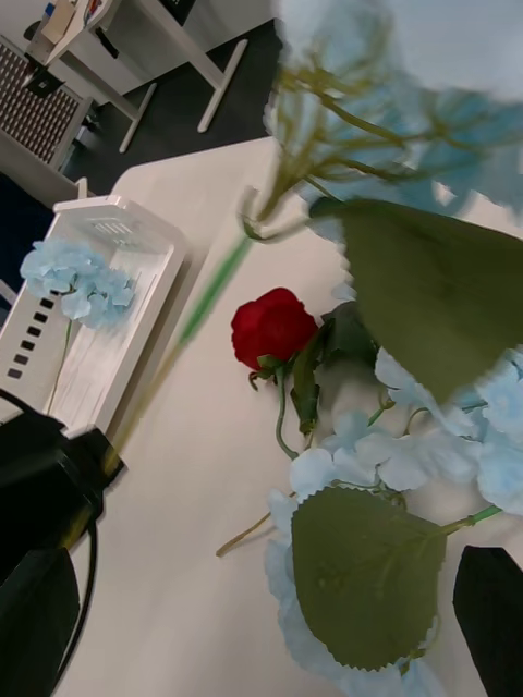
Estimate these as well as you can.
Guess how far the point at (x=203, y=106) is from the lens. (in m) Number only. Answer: 2.59
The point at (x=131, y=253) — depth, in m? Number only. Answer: 0.70
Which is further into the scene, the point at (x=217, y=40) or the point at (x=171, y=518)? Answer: point at (x=217, y=40)
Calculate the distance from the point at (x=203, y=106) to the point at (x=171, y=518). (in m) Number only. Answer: 2.73
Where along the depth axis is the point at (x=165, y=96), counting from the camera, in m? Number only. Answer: 3.11
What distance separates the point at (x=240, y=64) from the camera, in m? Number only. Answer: 2.44
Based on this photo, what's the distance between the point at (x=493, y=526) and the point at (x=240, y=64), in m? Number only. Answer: 2.81
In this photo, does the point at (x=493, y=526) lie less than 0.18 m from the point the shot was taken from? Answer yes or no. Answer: No.
